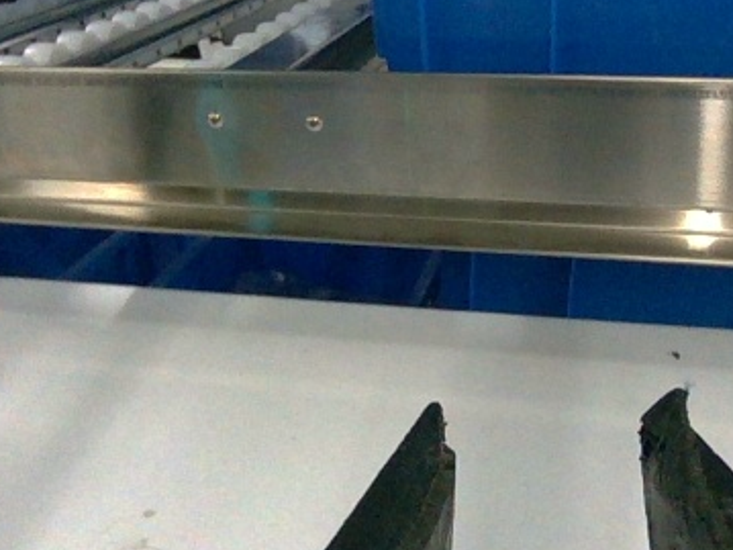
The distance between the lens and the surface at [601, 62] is 0.396 meters.
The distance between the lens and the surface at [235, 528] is 0.425 meters.
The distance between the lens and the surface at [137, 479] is 0.463 meters.
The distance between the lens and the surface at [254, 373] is 0.513 meters.
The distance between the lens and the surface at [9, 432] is 0.507 meters.
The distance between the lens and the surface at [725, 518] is 0.075 meters.
